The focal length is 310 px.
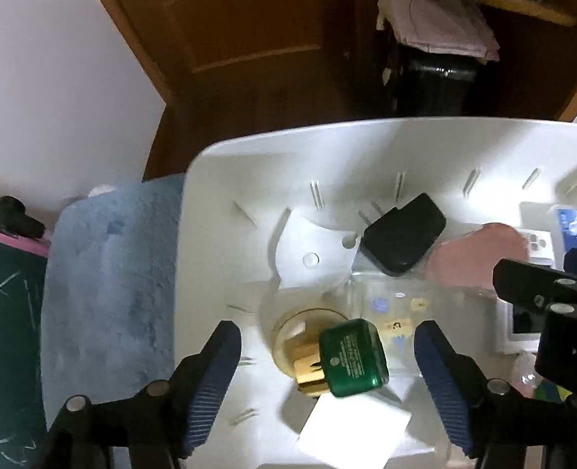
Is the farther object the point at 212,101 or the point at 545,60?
the point at 212,101

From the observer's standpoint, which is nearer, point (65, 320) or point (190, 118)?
point (65, 320)

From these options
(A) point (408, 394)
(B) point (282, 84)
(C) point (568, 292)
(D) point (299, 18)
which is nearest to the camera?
(C) point (568, 292)

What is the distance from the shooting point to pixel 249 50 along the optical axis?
1.008m

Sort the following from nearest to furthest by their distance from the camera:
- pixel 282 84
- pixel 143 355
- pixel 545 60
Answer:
pixel 143 355 → pixel 545 60 → pixel 282 84

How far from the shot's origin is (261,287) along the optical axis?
21.5 centimetres

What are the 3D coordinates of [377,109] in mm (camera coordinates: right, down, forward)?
(320, -469, 1037)

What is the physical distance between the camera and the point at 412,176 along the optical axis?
194 mm

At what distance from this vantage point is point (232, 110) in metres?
1.182

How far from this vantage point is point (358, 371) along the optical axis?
127 millimetres

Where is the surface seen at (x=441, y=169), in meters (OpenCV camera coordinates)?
(0.101, -0.045, 0.185)

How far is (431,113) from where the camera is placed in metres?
0.770

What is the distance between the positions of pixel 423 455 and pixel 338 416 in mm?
75

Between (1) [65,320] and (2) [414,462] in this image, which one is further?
(1) [65,320]

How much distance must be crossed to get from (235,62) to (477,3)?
88.1cm

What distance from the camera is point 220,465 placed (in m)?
0.125

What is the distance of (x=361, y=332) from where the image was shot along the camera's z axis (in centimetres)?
13.5

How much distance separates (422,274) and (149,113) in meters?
1.249

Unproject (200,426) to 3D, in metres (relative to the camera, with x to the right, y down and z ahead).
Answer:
(-0.027, 0.054, 0.073)

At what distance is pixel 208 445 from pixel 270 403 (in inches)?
2.79

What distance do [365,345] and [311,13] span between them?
108.3 centimetres

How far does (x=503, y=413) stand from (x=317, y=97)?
1.215m

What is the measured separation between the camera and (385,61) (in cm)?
86.7
